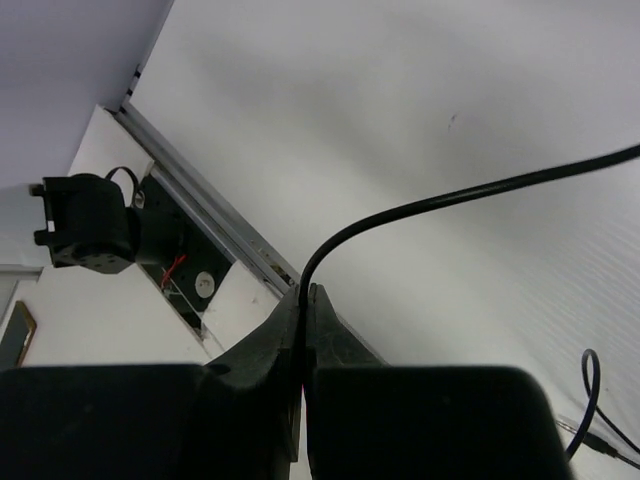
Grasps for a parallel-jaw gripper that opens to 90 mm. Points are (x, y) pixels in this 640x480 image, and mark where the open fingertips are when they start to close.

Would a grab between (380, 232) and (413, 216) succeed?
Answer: No

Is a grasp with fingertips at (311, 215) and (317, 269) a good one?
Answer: No

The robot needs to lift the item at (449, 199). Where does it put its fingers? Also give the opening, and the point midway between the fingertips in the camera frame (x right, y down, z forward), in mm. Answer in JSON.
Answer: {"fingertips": [[394, 204], [408, 240]], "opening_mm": 28, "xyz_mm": [56, -14, 281]}

